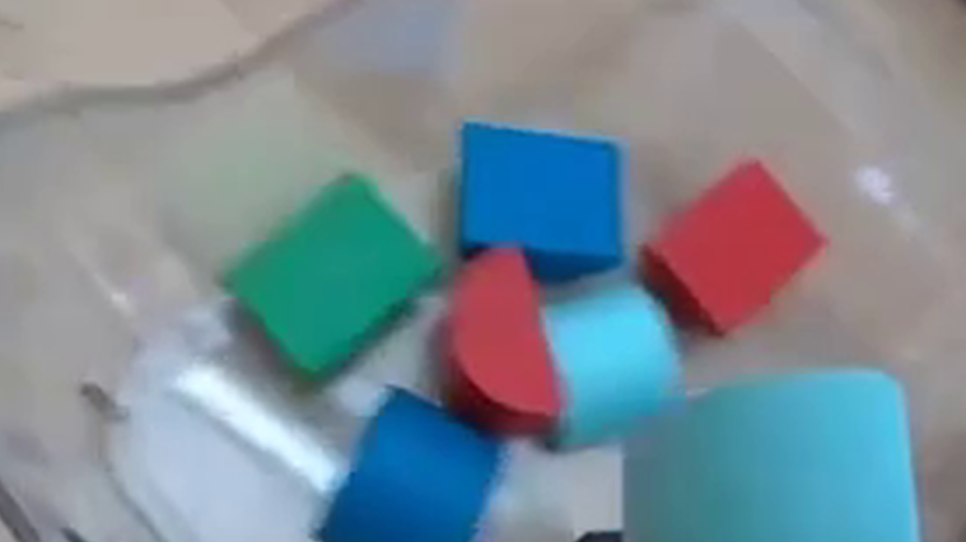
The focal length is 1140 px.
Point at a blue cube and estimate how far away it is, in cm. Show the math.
Pixel: (544, 204)
Edges: (463, 200), (621, 207)
Span in the image = √((621 − 463)² + (207 − 200)²) = 158 px
Physical span ≈ 3.7 cm
Depth = focal length × physical span / span in the image = 1140 × 3.7 / 158 = 26.7 cm
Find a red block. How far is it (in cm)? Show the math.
Pixel: (736, 239)
Edges: (666, 303), (794, 199)
Span in the image = √((794 − 666)² + (303 − 199)²) = 165 px
Physical span ≈ 4.2 cm
Depth = focal length × physical span / span in the image = 1140 × 4.2 / 165 = 29.0 cm
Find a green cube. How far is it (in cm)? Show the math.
Pixel: (341, 267)
Edges: (267, 332), (401, 219)
Span in the image = √((401 − 267)² + (332 − 219)²) = 175 px
Physical span ≈ 3.8 cm
Depth = focal length × physical span / span in the image = 1140 × 3.8 / 175 = 24.8 cm
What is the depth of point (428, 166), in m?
0.282
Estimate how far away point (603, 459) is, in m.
0.280
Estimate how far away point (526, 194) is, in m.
0.260
